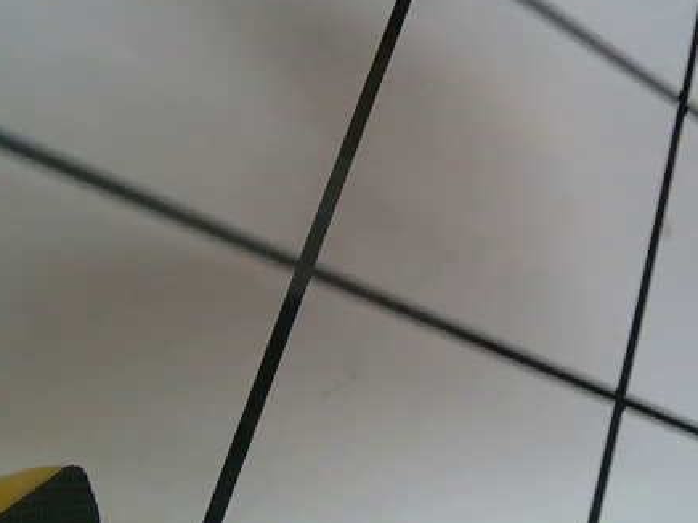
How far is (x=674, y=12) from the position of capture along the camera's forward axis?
205 millimetres

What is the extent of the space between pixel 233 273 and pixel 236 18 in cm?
6.0

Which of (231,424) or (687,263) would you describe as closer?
(231,424)

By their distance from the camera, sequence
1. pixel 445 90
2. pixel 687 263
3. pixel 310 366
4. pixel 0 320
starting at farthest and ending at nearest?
pixel 687 263, pixel 445 90, pixel 310 366, pixel 0 320

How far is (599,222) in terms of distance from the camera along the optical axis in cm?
18.1

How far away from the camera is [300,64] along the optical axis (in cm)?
15.4

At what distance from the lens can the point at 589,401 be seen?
172 millimetres

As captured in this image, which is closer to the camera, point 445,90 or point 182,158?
point 182,158

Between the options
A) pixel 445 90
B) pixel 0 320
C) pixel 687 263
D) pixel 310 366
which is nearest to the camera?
pixel 0 320

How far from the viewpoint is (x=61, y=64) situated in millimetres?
135

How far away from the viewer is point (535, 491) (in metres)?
0.162

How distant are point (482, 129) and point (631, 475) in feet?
0.349

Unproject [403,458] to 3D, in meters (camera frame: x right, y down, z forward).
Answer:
(0.013, 0.047, 0.151)

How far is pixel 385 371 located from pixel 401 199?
0.140 feet

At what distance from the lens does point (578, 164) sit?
181 millimetres

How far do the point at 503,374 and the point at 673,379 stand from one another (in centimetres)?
6.1

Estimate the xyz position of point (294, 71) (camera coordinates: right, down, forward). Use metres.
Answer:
(-0.013, -0.046, 0.154)

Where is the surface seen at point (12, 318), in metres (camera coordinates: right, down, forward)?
(-0.065, 0.011, 0.126)

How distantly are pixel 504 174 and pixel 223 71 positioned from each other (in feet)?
0.254

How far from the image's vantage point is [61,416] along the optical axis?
12.7 cm

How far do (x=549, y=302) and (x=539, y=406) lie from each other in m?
0.028

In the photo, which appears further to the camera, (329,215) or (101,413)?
(329,215)

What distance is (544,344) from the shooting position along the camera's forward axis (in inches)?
6.66
